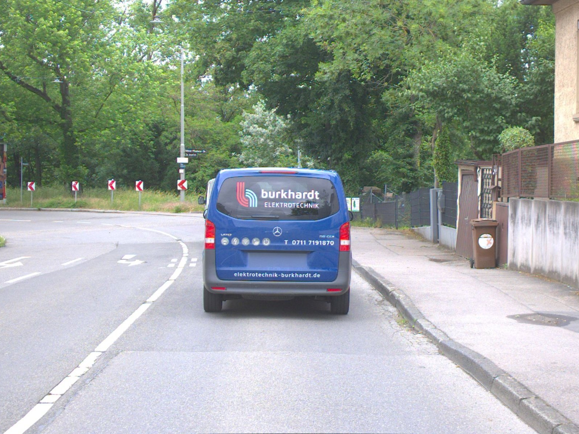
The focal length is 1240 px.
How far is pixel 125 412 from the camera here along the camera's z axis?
8.66 meters

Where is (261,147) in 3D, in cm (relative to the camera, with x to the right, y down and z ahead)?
(-172, -419, 7493)

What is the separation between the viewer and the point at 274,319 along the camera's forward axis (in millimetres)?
15041

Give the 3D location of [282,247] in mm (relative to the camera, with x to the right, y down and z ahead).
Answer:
(-80, 362, 14623)

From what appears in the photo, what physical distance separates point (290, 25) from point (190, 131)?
2599 cm

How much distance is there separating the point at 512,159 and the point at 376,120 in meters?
23.4

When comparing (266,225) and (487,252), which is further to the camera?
(487,252)

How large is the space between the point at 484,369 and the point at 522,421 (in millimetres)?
1884

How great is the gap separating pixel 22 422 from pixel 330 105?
42.1 m

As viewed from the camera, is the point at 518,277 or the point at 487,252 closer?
the point at 518,277

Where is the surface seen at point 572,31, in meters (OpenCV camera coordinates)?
(5.45, -3.56, 23.87)

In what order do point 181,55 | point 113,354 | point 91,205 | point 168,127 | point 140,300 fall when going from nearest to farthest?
point 113,354 < point 140,300 < point 91,205 < point 168,127 < point 181,55

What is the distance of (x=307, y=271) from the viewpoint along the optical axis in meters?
14.7

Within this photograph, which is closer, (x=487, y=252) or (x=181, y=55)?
(x=487, y=252)

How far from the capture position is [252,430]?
792 centimetres

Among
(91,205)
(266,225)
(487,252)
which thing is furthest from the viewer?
(91,205)

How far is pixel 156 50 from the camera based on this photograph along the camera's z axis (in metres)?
73.7

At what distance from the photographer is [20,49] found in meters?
68.1

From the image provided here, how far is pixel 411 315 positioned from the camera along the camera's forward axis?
51.5ft

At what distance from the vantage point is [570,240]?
60.4ft

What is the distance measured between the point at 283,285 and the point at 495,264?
934cm

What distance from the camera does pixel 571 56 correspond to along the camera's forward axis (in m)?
23.9

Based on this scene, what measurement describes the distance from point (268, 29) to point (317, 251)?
110ft
